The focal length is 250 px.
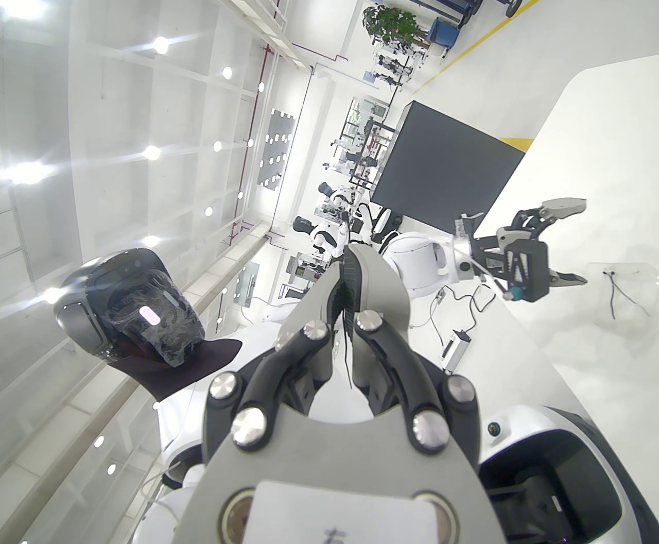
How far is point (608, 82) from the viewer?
0.52 meters

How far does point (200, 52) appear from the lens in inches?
163.77

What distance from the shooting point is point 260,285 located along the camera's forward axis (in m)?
6.83

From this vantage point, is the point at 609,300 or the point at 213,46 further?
the point at 213,46

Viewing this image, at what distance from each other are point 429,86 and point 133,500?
9.68 m

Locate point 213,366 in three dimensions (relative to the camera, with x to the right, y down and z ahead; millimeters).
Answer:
(-230, 191, 432)

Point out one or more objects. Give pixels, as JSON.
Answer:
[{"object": "zip tie", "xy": [612, 294]}, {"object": "thin black strand", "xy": [345, 354]}]

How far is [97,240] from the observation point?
11.359ft

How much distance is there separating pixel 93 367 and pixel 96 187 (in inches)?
111.86

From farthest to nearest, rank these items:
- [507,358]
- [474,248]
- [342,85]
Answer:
[342,85]
[507,358]
[474,248]

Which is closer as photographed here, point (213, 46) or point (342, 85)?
point (213, 46)

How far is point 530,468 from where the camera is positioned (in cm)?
74.0

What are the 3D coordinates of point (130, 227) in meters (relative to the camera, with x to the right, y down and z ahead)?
(-3.606, -0.562, 3.956)

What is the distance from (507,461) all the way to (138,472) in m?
6.03

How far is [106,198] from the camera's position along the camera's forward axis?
3444mm

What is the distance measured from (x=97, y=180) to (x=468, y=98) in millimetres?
5313

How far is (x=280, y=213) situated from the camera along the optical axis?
7.38m

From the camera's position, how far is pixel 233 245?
6.69 metres
